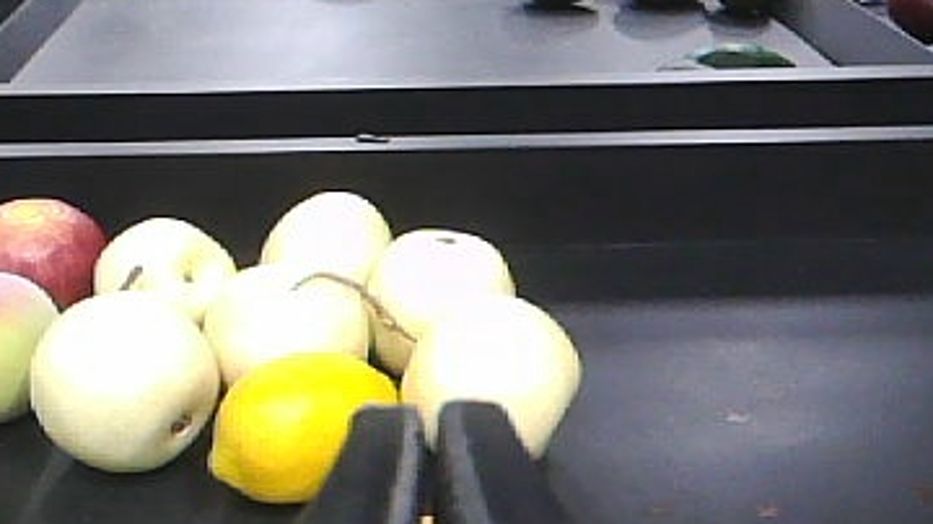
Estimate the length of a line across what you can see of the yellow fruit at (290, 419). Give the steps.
Actual size ≈ 7.6 cm
Edge pixels: (235, 485), (346, 355)
Apparent size = √((346 − 235)² + (485 − 355)²) = 171 px
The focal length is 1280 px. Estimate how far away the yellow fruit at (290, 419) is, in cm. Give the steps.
Depth = focal length × actual size ÷ apparent size = 1280 × 7.6 ÷ 171 = 56.9 cm
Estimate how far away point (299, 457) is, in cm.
56.4
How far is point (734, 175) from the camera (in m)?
0.829
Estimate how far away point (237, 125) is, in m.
0.920
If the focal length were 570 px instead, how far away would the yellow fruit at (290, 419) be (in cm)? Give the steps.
Depth = focal length × actual size ÷ apparent size = 570 × 7.6 ÷ 171 = 25.3 cm
